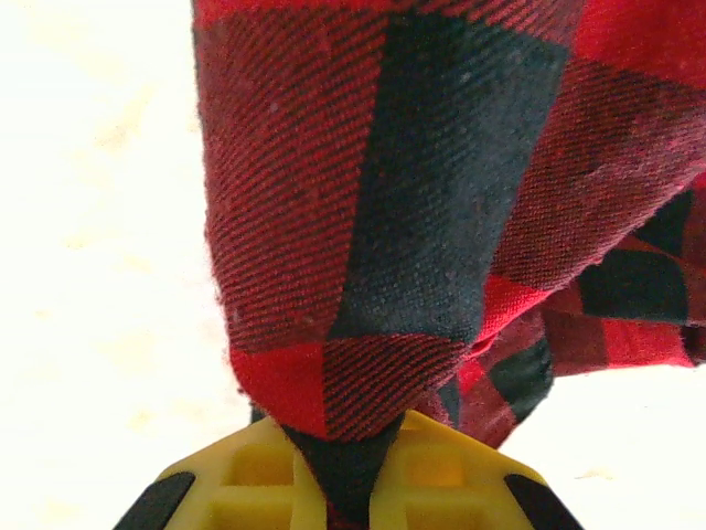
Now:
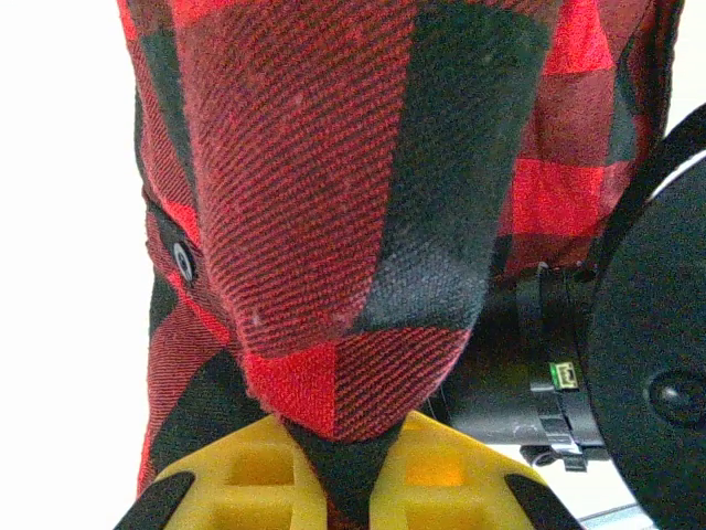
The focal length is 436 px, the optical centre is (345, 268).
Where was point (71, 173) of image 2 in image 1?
[101, 199]
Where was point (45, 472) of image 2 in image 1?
[91, 473]
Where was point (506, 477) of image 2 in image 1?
on the gripper
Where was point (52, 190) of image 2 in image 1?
[86, 214]
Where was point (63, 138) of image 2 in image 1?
[94, 167]
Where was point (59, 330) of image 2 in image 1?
[97, 343]
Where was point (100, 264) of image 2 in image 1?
[130, 282]
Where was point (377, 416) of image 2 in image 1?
moved
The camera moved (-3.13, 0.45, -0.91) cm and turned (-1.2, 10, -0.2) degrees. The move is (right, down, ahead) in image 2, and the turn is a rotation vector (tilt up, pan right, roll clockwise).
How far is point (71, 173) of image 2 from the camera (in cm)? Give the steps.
Match in image 1: (101, 199)
Lens distortion: small
Without the rotation = (101, 199) rotated by (1.2, -10, 0.2) degrees = (-12, 179)
Disparity in x = -12 - 71 = -83 px
Pixels from centre = -12 - 345 = -357 px
Depth = (focal length * move right - pixels from centre * move ahead) / disparity = (436 * (-3.13) - (-357) * (-0.91)) / (-83) = (-1364.68 - 324.87) / (-83) = -1689.55 / (-83) = 20.4 cm
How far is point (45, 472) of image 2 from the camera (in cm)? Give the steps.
Match in image 1: (91, 473)
Lens distortion: small
Without the rotation = (91, 473) rotated by (1.2, -10, 0.2) degrees = (-21, 487)
Disparity in x = -21 - 45 = -66 px
Pixels from centre = -21 - 345 = -366 px
Depth = (focal length * move right - pixels from centre * move ahead) / disparity = (436 * (-3.13) - (-366) * (-0.91)) / (-66) = (-1364.68 - 333.06) / (-66) = -1697.74 / (-66) = 25.7 cm
